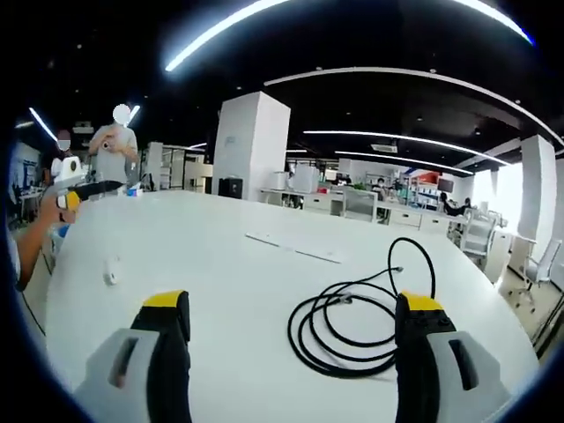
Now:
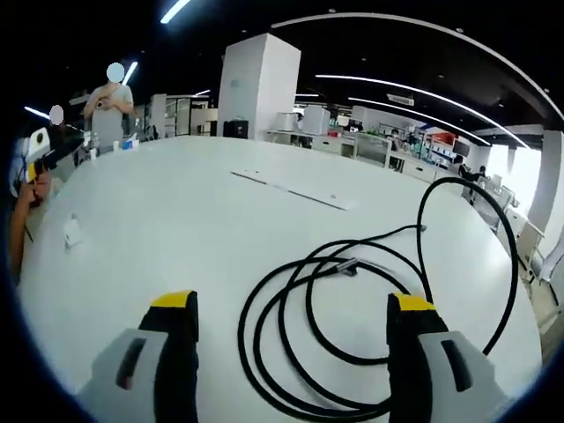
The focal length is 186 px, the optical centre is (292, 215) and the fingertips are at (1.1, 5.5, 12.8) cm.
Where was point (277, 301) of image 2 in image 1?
[306, 320]
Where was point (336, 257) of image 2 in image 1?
[338, 293]
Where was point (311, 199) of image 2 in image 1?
[313, 257]
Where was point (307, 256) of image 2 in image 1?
[320, 294]
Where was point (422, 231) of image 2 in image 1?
[399, 271]
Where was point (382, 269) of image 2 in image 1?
[370, 298]
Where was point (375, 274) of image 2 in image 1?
[366, 302]
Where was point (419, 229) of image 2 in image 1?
[395, 270]
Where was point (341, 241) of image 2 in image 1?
[340, 283]
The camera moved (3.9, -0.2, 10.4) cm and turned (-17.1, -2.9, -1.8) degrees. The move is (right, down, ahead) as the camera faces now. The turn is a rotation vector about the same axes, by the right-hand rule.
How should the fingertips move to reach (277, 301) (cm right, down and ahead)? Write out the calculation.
Match in image 1: (306, 320)
Lens distortion: too large to triangulate
Depth ≈ 13.8 cm
Right of the camera ≈ -1.3 cm
Down from the camera ≈ 6.9 cm
Offset = (right, down, depth) − fingertips = (-1.3, 6.9, 13.8) − (1.1, 5.5, 12.8) = (-2.4, 1.4, 1.0) cm
Is that point where the fingertips would close? maybe
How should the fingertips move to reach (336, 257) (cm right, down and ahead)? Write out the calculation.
Match in image 1: (338, 293)
Lens distortion: too large to triangulate
Depth ≈ 18.9 cm
Right of the camera ≈ 4.6 cm
Down from the camera ≈ 4.5 cm
Offset = (right, down, depth) − fingertips = (4.6, 4.5, 18.9) − (1.1, 5.5, 12.8) = (3.5, -1.0, 6.1) cm
Is that point where the fingertips would close? no
